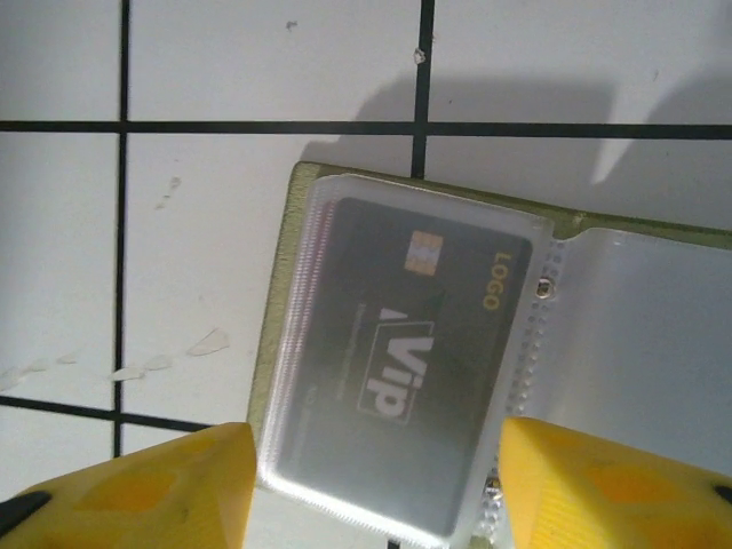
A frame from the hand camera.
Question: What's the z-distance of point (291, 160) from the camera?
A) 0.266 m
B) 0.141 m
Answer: B)

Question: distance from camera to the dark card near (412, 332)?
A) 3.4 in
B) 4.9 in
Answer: B)

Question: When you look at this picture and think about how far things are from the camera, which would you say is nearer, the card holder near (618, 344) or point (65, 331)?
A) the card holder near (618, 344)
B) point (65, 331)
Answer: A)

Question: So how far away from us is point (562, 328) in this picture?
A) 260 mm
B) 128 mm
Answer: B)

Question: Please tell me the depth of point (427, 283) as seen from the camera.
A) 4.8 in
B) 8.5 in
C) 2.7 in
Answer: A)

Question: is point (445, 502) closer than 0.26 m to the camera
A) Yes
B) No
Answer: A)

